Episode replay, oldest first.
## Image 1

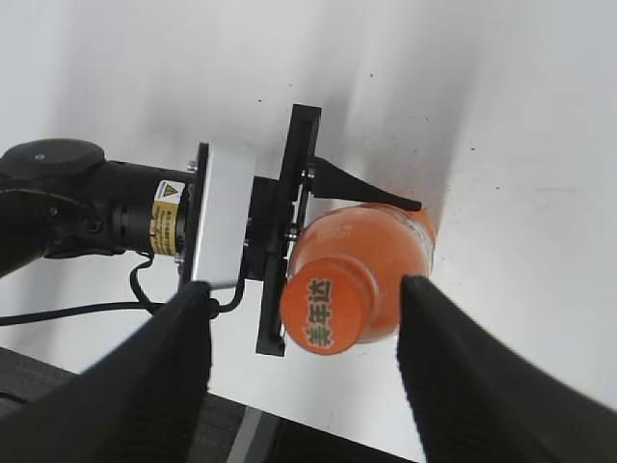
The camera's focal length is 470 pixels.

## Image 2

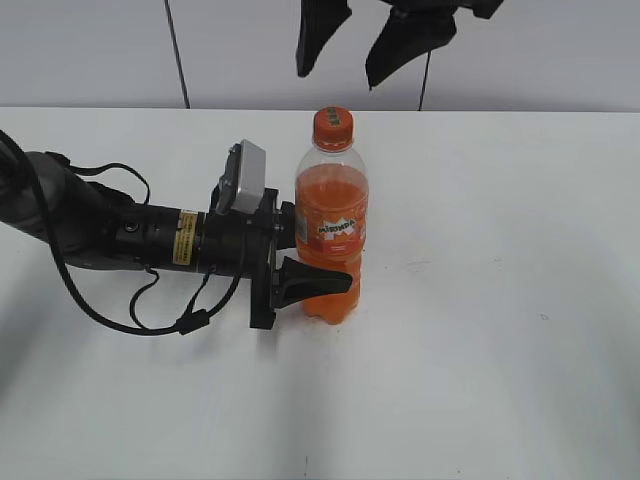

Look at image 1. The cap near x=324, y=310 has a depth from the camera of 15 cm.
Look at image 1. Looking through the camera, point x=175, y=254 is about 29 cm away.
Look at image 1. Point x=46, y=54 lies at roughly 46 cm from the camera.
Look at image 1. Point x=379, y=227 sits 19 cm from the camera.
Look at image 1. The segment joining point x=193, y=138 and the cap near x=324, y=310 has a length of 31 cm.
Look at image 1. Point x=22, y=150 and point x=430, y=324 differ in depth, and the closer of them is point x=430, y=324.
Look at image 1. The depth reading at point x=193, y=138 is 42 cm.
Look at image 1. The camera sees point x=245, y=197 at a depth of 22 cm.
